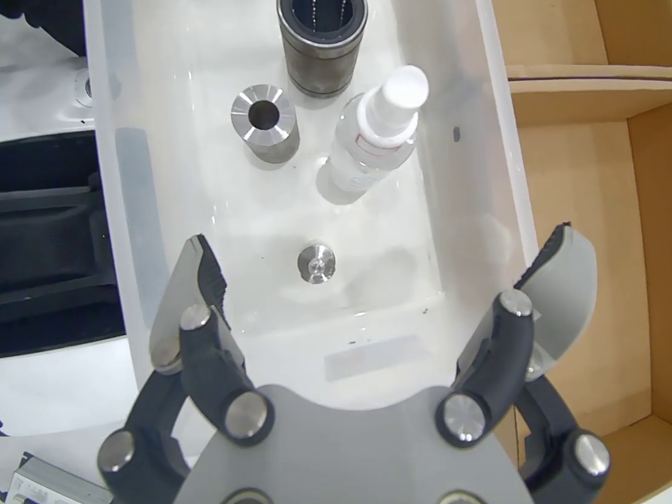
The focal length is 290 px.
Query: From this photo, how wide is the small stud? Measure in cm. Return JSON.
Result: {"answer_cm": 2.8}
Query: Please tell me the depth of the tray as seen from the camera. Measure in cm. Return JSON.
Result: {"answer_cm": 11.8}
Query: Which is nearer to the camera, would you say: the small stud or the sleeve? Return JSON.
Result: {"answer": "sleeve"}
